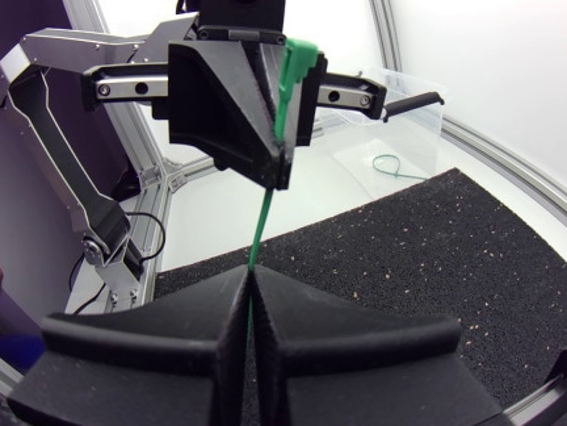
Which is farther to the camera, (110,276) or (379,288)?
(110,276)

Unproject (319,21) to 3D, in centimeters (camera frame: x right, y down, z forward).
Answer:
(10.6, -49.2, 65.8)

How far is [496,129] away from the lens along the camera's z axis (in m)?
0.486

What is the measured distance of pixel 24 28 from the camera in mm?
1161

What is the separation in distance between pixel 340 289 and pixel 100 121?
281.7 centimetres

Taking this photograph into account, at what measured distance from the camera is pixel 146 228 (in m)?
0.567

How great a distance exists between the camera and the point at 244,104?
93 millimetres

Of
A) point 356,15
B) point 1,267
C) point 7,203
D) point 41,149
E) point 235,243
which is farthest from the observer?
point 7,203

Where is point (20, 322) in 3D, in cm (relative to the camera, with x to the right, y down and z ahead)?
(-128.0, 58.8, 97.5)

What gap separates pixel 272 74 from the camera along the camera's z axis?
0.104 metres

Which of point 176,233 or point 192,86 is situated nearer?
point 192,86

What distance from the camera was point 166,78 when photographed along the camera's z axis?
0.125 meters

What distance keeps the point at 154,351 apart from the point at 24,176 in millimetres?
1943

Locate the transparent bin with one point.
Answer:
[433, 128]

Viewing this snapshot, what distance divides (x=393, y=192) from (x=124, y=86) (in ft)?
1.596

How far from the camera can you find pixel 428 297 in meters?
0.327

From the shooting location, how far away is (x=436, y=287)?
1.099 ft

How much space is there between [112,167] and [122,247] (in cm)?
253.1
